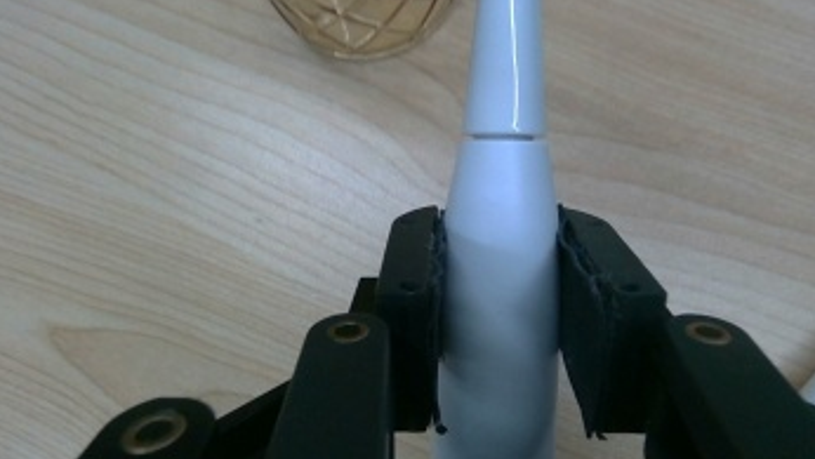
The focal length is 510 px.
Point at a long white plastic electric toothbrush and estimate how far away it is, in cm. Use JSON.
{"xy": [495, 446], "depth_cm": 9.5}
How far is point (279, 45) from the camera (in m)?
0.188
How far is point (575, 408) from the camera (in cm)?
15.1
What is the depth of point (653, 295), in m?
0.073
